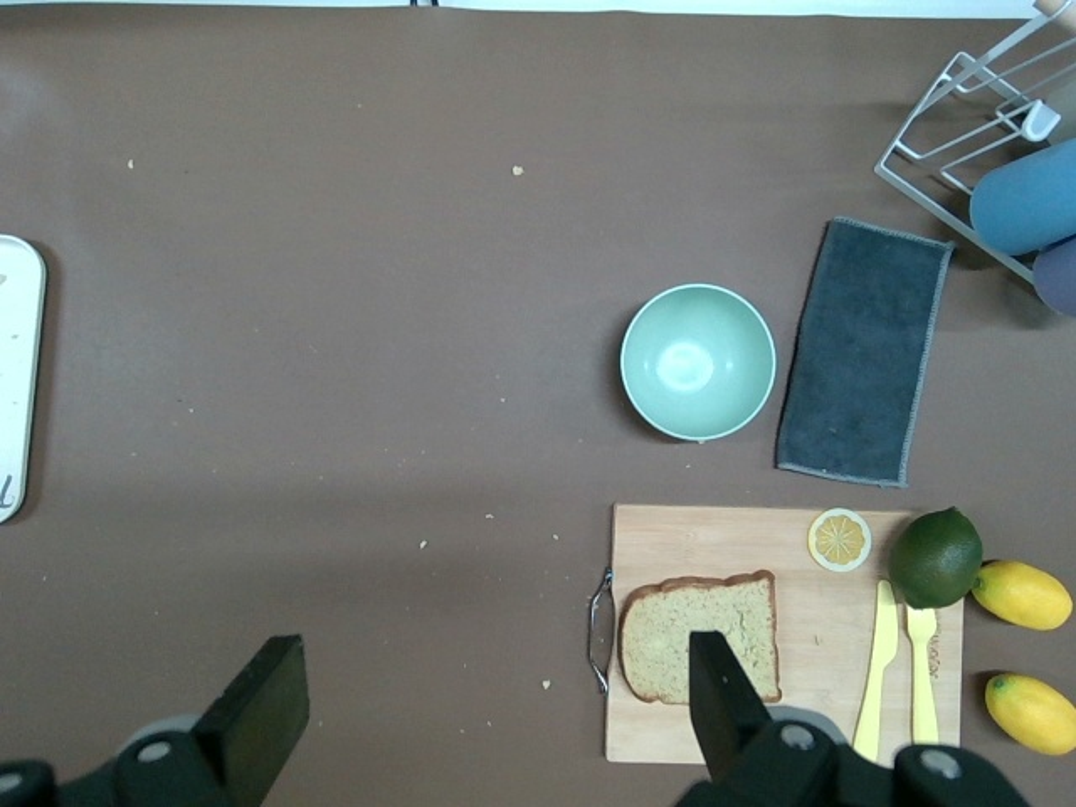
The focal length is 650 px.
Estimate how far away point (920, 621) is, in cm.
59.1
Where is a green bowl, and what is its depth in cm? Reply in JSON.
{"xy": [696, 353], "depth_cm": 59.4}
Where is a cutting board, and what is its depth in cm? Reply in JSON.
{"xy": [659, 542], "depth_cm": 59.4}
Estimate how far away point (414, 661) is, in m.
0.60
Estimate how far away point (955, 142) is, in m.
0.60
